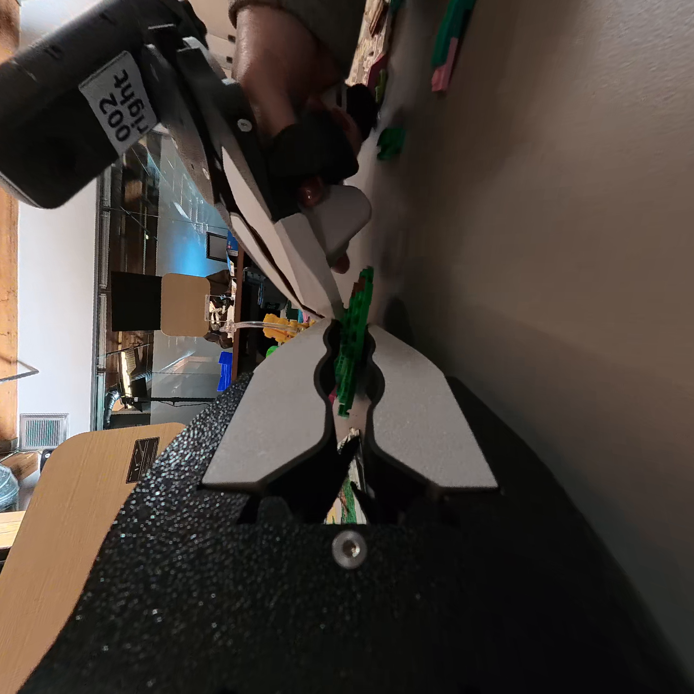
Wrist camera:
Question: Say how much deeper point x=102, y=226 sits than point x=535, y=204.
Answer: About 3.21 metres.

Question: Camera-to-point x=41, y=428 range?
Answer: About 3.18 metres.

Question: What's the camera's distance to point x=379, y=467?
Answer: About 0.07 metres.

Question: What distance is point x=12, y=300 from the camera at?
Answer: About 3.00 metres.

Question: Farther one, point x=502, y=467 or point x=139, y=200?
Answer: Point x=139, y=200.

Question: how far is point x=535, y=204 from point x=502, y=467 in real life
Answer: About 0.07 metres.

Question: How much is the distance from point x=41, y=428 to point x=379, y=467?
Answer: About 4.65 metres.

